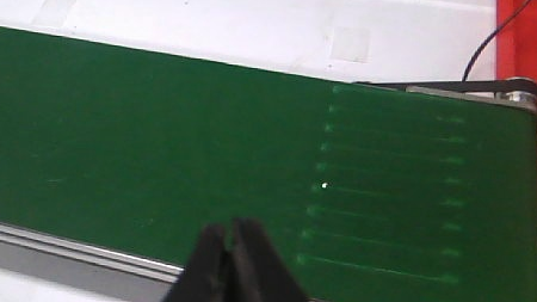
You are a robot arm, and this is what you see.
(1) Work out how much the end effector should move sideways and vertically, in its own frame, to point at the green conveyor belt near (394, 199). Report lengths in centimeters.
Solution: right: 8.8, then down: 9.0
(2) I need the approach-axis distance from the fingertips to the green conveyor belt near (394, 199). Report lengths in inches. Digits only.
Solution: 7.4
